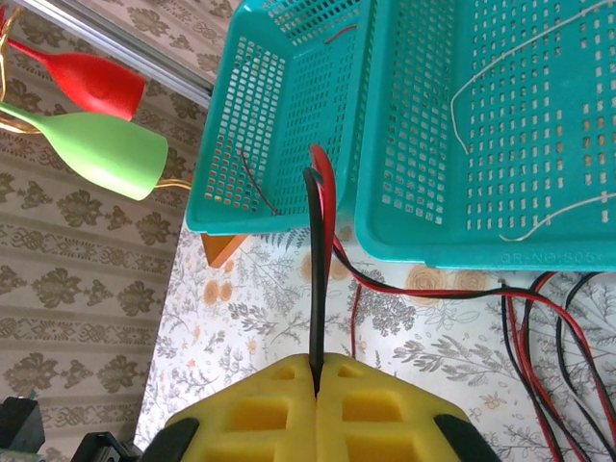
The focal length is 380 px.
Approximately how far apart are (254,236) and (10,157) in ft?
1.372

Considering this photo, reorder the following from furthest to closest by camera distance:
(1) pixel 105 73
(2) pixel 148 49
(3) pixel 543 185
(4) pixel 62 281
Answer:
(2) pixel 148 49 > (4) pixel 62 281 > (1) pixel 105 73 > (3) pixel 543 185

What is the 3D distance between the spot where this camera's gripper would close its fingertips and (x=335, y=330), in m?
0.330

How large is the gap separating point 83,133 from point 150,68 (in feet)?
1.457

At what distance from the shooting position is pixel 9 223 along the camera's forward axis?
1.933ft

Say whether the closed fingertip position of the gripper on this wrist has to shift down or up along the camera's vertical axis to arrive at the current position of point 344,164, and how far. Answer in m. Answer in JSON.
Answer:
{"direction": "up", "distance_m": 0.092}

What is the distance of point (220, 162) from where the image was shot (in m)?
0.516

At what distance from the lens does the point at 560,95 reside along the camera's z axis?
1.030ft

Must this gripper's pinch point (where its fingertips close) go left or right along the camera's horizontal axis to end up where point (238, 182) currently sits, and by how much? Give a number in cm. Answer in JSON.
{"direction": "left", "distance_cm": 10.3}

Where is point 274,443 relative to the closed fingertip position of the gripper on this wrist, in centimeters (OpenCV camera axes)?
(-0.7, -0.2, -3.4)

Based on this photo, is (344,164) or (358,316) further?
(358,316)

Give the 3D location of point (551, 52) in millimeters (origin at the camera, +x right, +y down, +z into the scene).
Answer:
(213, -157, 327)

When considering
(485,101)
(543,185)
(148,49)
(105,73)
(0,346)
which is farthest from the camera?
(148,49)

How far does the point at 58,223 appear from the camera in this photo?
63.8 cm

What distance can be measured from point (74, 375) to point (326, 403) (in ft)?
2.455

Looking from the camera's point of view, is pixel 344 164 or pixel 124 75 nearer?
pixel 344 164

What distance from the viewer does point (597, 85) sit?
11.75 inches

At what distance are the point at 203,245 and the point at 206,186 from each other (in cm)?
14.0

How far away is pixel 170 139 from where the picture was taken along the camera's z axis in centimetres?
78.9

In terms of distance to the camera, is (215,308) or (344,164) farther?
(215,308)

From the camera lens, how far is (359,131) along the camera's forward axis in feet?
1.079

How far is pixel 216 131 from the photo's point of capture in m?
0.516

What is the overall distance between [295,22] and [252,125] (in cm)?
16.5

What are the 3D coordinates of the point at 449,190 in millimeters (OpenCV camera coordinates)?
(130, -38, 353)

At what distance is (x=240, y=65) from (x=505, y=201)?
0.411 metres

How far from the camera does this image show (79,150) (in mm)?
373

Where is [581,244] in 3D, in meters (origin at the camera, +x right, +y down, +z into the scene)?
(0.140, 0.007, 0.192)
